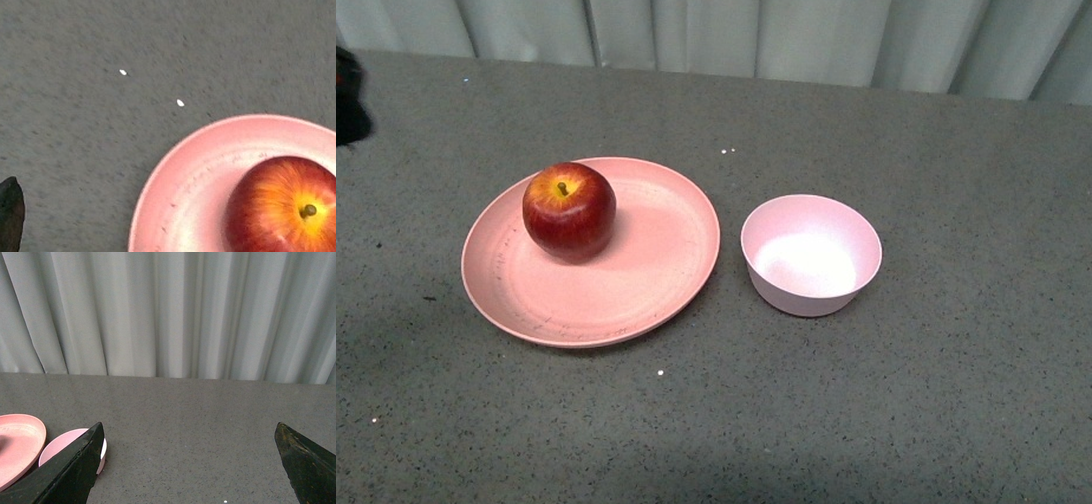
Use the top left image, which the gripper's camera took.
Tell me the distance from the camera to the apple at (292, 222). Report lengths in mm.
Answer: 248 millimeters.
Does the point at (292, 194) or the point at (15, 39) sit farther from the camera?
Answer: The point at (15, 39).
Can you tell how far the point at (234, 218) is from the camera? Report lengths in mm.
Answer: 264 millimeters.
For my depth test, please say which of the point at (325, 249) and the point at (248, 147) is the farther object.
Answer: The point at (248, 147).
